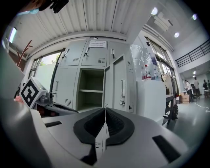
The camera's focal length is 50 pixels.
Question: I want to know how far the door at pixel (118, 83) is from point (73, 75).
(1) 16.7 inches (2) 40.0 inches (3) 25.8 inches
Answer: 1

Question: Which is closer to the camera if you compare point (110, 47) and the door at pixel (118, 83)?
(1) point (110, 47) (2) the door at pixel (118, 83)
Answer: 2

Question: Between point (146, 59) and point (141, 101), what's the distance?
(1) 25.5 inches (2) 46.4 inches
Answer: 1

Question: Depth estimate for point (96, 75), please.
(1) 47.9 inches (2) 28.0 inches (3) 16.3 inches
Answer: 2

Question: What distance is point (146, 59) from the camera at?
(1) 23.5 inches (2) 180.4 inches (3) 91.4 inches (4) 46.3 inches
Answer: 1

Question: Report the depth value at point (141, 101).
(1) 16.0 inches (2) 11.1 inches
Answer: 1

